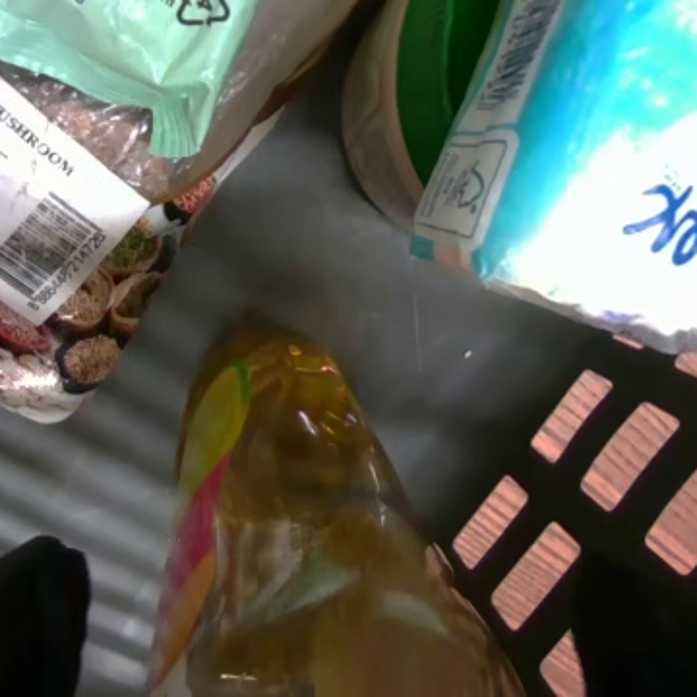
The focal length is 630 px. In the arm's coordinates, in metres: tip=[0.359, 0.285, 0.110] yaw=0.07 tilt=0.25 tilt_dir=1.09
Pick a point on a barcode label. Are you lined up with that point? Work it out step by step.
Barcode label: at (55, 233)
Spot straight below the gripper: (276, 394)
Offset right in the picture: about -0.048 m
Offset up in the picture: about 0.047 m
Picture right, in the arm's axes = (cos(yaw), sin(yaw)) = (cos(0.07), sin(0.07)) = (0.998, 0.070)
Picture up, in the arm's axes = (-sin(yaw), cos(yaw)) = (-0.070, 0.998)
Move = offset right * picture right + offset up * picture up = -0.048 * (0.998, 0.070) + 0.047 * (-0.070, 0.998) = (-0.051, 0.044) m
Target = tip + move = (0.359, 0.285) + (-0.051, 0.044) = (0.308, 0.329) m
Distance to move = sqrt((-0.051)^2 + 0.044^2) = 0.067 m
Lined up (within 0.02 m)? 0.067 >= 0.02, so no
